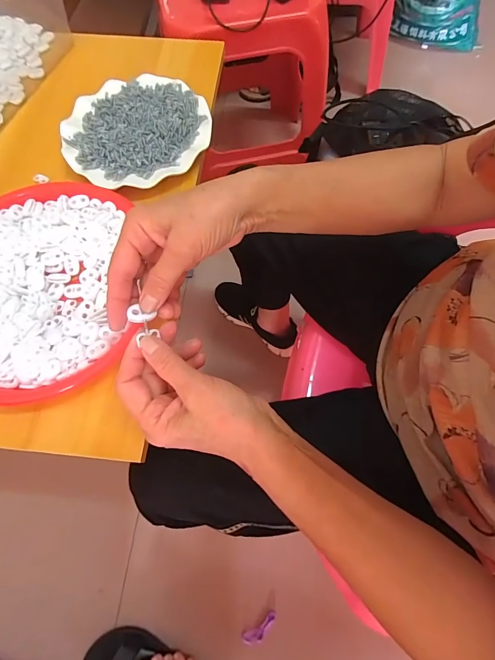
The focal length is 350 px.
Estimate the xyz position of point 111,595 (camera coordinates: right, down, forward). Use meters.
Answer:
(-0.260, 0.505, 0.739)

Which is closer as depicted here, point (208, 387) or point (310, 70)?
point (208, 387)

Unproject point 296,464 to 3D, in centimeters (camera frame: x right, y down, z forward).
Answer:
(3.5, 9.2, 25.7)

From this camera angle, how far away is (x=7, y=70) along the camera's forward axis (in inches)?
18.16

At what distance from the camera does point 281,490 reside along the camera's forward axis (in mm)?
253

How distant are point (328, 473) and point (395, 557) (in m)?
0.064

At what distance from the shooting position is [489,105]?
6.782 feet

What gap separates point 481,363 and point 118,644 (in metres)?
0.772

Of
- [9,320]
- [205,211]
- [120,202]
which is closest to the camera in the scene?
[205,211]

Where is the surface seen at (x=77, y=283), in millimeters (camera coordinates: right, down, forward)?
(-182, -54, 372)

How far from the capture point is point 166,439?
256 mm

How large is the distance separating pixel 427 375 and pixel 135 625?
0.725m

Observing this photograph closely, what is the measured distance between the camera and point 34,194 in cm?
38.6

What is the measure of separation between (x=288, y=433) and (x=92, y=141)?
40.8 cm

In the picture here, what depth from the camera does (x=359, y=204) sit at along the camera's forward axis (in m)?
0.303

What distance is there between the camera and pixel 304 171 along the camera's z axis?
0.275m

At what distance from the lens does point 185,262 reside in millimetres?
250

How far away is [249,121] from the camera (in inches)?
41.61

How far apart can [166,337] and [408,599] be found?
0.240 meters

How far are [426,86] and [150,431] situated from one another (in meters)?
2.640

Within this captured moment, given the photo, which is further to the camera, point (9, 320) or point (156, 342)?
point (9, 320)

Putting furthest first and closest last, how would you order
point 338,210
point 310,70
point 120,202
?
point 310,70
point 120,202
point 338,210
